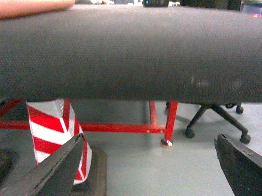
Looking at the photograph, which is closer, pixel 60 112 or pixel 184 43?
pixel 184 43

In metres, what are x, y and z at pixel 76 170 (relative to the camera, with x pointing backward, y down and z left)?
(-0.094, 0.040, 0.033)

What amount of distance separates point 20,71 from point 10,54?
0.71 inches

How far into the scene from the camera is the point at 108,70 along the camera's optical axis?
0.157 meters

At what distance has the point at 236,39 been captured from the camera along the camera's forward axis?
0.163 metres

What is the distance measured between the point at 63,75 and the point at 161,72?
95mm

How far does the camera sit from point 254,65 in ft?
0.505

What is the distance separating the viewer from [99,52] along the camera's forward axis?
157 mm

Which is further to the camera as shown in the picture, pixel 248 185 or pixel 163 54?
pixel 163 54

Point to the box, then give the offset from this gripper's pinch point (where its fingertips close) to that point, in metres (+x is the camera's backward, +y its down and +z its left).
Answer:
(57,137), offset (-0.531, 0.114, 0.304)

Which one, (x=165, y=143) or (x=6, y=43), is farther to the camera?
(x=165, y=143)

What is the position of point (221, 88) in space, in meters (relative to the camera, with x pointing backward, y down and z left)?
(-0.161, -0.014, -0.087)

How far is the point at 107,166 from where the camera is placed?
38.06 inches

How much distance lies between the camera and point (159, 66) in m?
0.155

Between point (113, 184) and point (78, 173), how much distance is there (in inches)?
8.98

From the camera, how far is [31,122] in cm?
59.3

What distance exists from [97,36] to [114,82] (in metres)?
0.051

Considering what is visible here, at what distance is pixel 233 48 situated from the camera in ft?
0.517
